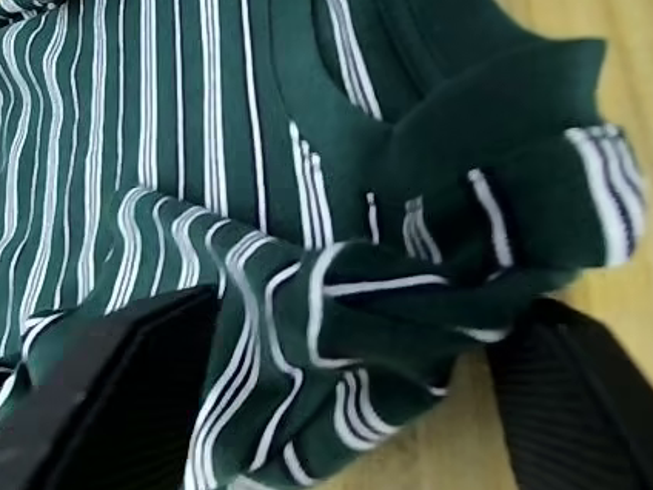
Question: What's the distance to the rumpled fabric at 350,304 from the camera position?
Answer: Roughly 7.0 centimeters

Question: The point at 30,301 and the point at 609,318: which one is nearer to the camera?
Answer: The point at 609,318

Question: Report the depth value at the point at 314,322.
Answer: Roughly 7.2 centimeters

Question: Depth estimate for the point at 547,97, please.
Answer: Roughly 7.7 centimeters

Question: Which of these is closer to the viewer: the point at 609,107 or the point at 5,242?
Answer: The point at 609,107

